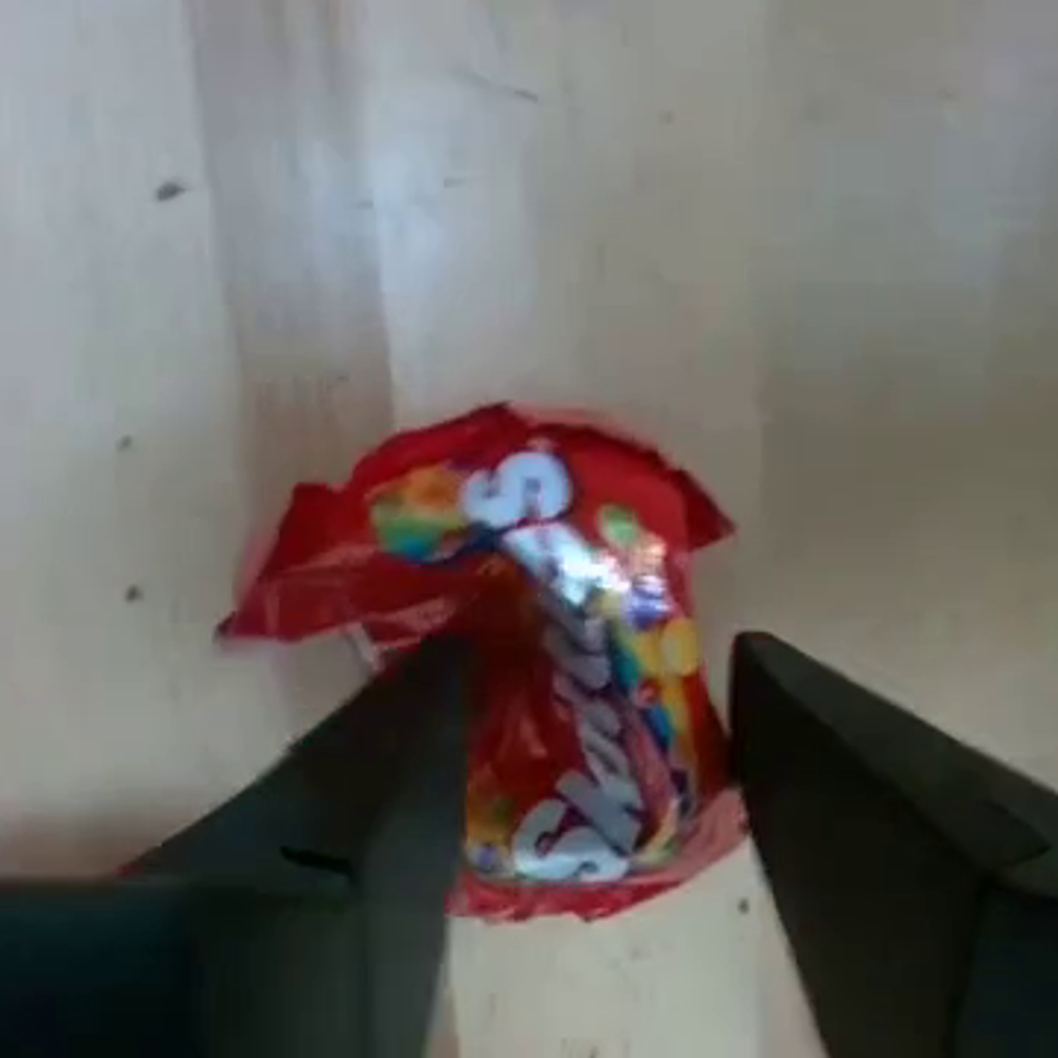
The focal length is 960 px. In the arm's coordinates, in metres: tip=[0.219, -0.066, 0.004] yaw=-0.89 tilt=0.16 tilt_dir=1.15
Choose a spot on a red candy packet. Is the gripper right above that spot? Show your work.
Red candy packet: at (533, 662)
Spot straight below the gripper: (624, 683)
Gap right in the image ≈ -0.009 m
Gap up in the image ≈ 0.006 m
Image right, in the arm's axes = (cos(yaw), sin(yaw)) = (cos(-0.89), sin(-0.89)) = (0.629, -0.777)
Image up, in the arm's axes = (-sin(yaw), cos(yaw)) = (0.777, 0.629)
Move = gap right × image right + gap up × image up = -0.009 × (0.629, -0.777) + 0.006 × (0.777, 0.629) = (-0.001, 0.011) m
Target = tip + move = (0.219, -0.066) + (-0.001, 0.011) = (0.218, -0.055) m
Distance to move = √((-0.001)² + 0.011²) = 0.011 m
Lined up (within 0.02 m)? 0.011 < 0.02, so yes
